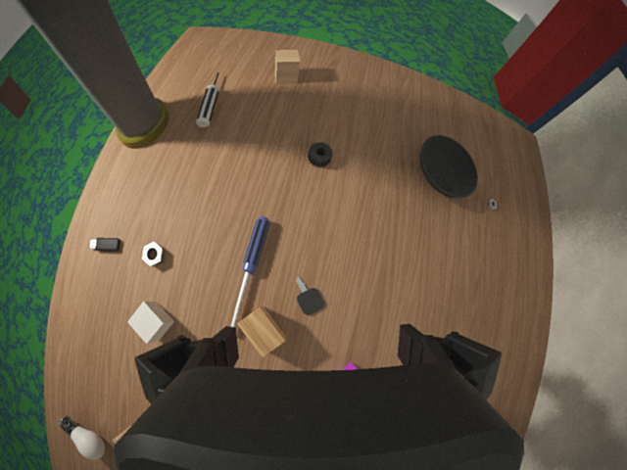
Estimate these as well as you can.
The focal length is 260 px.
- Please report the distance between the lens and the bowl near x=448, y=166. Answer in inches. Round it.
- 15 inches.
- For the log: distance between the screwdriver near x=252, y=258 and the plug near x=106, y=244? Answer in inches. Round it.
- 8 inches.
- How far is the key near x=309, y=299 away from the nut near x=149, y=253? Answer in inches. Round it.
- 8 inches.
